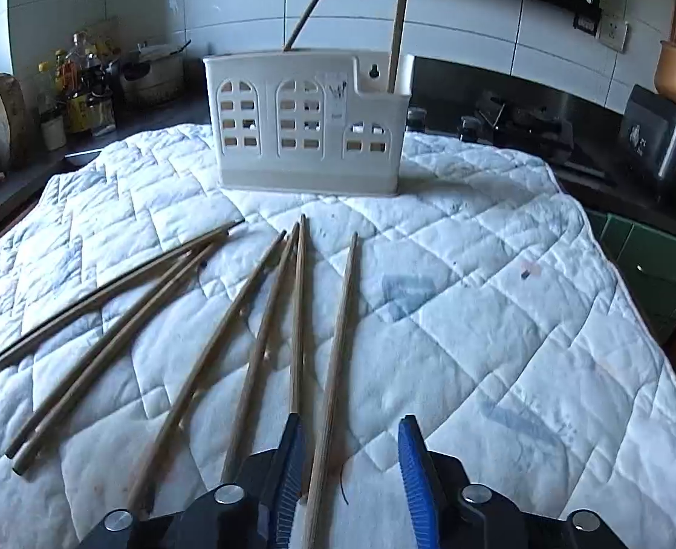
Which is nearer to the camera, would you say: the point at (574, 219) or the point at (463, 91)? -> the point at (574, 219)
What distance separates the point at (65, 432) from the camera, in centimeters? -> about 15.5cm
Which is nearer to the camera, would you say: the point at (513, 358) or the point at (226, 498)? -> the point at (226, 498)
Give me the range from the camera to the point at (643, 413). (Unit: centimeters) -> about 17.0cm
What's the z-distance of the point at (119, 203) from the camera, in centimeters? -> about 36.8cm
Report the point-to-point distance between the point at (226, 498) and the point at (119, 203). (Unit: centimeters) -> about 39.8cm
